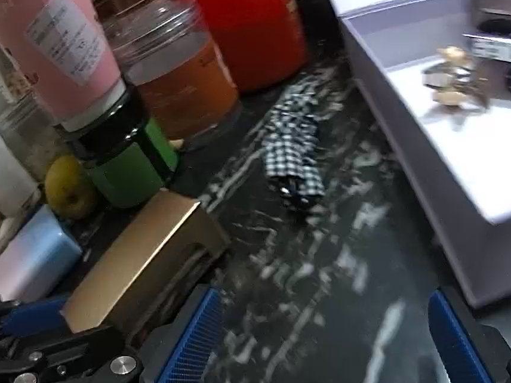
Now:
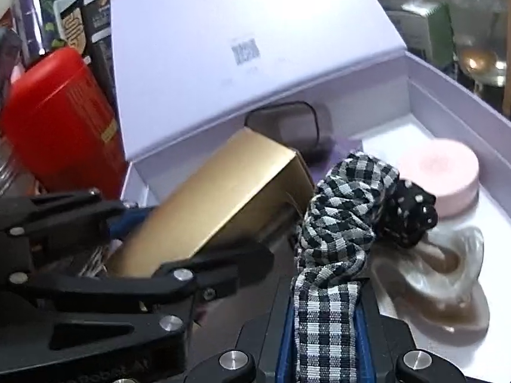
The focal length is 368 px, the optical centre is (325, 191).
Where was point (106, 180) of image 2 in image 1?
[285, 46]
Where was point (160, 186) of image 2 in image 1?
[364, 46]
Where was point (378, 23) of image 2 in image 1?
out of view
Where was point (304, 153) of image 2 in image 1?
[509, 28]
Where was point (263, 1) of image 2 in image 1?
out of view
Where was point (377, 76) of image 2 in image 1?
out of view
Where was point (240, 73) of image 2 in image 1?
out of view
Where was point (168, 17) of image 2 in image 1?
out of view
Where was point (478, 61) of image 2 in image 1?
out of view
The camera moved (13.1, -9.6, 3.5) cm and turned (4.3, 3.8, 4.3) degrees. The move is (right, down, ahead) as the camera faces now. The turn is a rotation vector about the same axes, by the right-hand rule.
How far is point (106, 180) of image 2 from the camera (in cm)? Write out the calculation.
In image 1: (285, 46)
Lens distortion: too large to triangulate
Depth by eye ≈ 29.0 cm
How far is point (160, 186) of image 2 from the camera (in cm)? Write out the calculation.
In image 1: (364, 46)
Lens distortion: too large to triangulate
Depth by eye ≈ 26.1 cm
